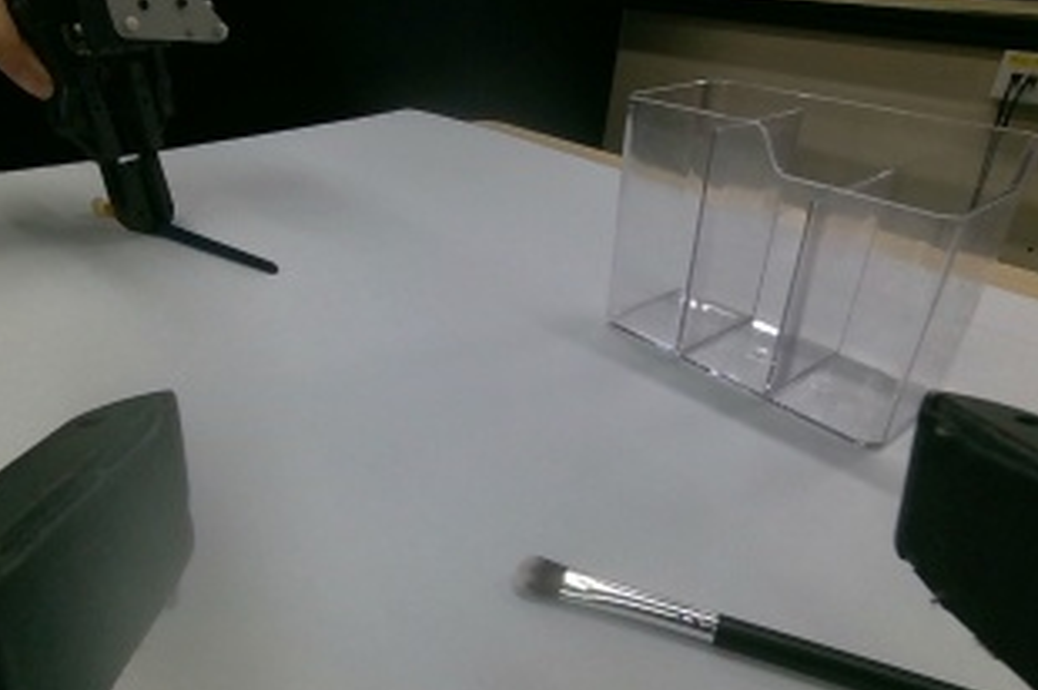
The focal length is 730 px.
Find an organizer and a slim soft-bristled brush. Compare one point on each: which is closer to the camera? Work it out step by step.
Organizer: at (818, 209), depth ≈ 23.4 cm
Slim soft-bristled brush: at (547, 581), depth ≈ 19.7 cm
Comparison: 19.7 < 23.4
Closer to the camera: slim soft-bristled brush
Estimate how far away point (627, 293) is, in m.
0.314
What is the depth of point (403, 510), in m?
0.223
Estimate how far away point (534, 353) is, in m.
0.308
